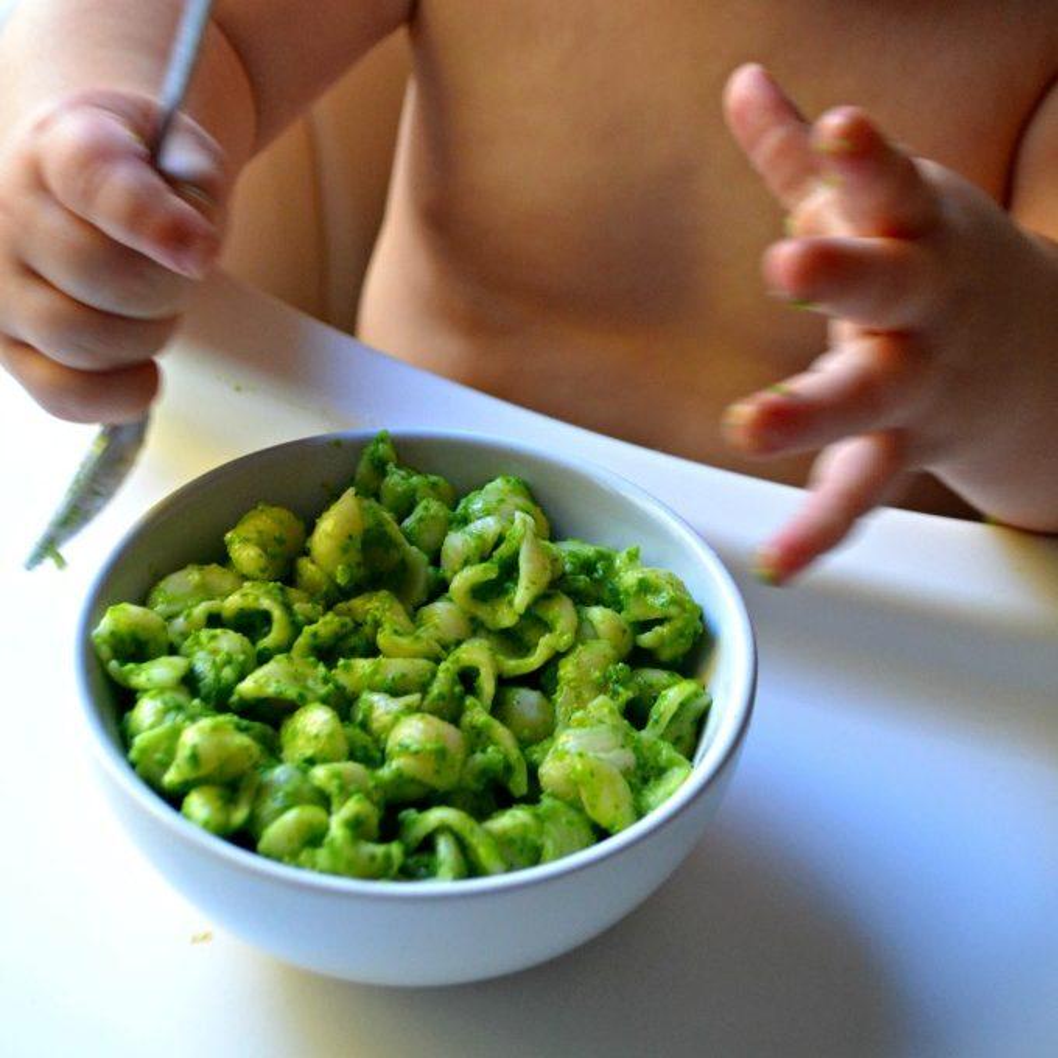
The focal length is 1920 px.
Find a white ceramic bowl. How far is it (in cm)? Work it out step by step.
Location: (423, 907)
Endpoints: (87, 725), (736, 744)
Apparent size = sqrt((736 - 87)^2 + (744 - 725)^2) = 649 px
Actual size: about 11.6 cm
Distance from the camera = focal length * actual size / apparent size = 1920 * 11.6 / 649 = 34.3 cm
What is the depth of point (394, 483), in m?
0.424
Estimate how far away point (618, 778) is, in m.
0.357
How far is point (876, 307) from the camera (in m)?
0.393
